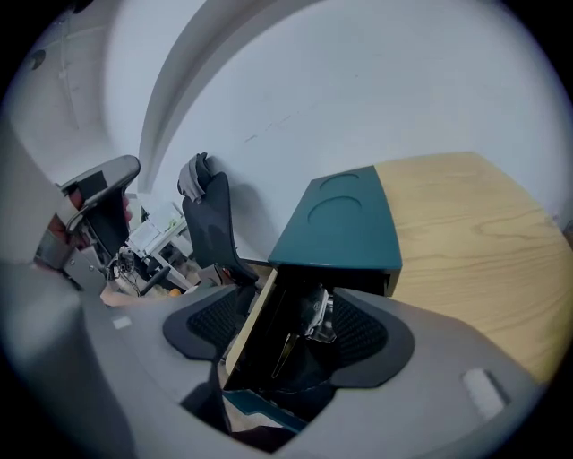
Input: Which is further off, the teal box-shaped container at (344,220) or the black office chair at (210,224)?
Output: the black office chair
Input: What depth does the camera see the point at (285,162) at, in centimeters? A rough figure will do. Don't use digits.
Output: fifty-five centimetres
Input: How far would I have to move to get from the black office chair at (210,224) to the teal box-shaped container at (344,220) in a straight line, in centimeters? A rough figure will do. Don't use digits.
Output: seventy-one centimetres
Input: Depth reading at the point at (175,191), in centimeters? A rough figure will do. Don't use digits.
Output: one hundred twelve centimetres
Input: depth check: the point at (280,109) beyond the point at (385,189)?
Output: yes
